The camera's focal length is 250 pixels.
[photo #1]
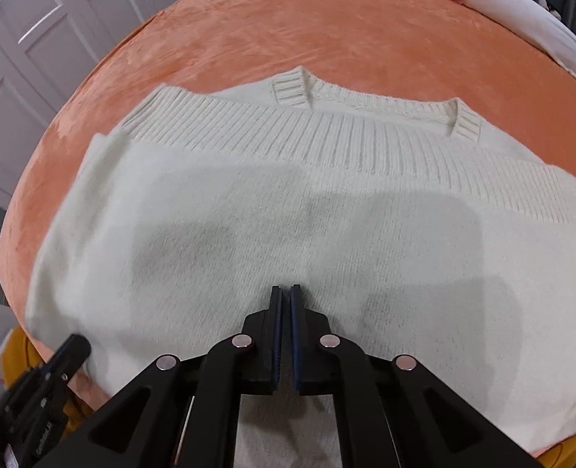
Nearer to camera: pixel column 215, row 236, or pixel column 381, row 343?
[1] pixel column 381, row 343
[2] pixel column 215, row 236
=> 1
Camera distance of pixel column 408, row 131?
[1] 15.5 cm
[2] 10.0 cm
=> 1
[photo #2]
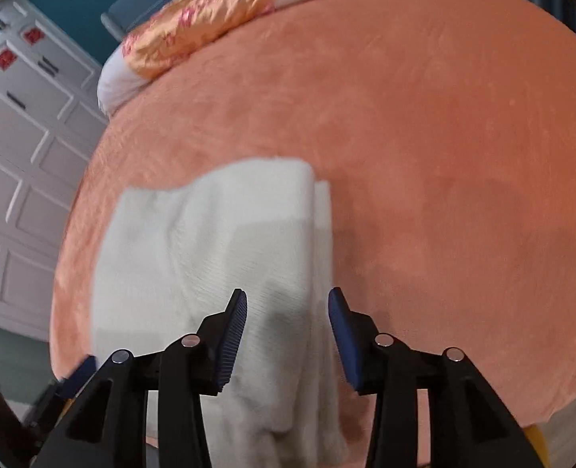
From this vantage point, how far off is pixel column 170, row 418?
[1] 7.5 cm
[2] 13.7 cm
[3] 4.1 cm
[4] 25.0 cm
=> 3
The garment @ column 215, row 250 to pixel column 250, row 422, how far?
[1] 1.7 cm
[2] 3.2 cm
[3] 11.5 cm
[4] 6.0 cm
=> 3
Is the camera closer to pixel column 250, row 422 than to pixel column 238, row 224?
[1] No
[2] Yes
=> 2
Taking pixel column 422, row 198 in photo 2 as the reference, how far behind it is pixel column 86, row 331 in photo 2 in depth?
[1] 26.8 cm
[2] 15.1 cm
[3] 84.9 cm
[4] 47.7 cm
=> 2
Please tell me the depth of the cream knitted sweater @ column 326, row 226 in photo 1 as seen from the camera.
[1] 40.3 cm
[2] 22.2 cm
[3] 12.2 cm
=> 3
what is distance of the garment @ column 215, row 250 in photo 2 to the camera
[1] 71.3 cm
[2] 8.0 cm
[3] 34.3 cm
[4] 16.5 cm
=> 4
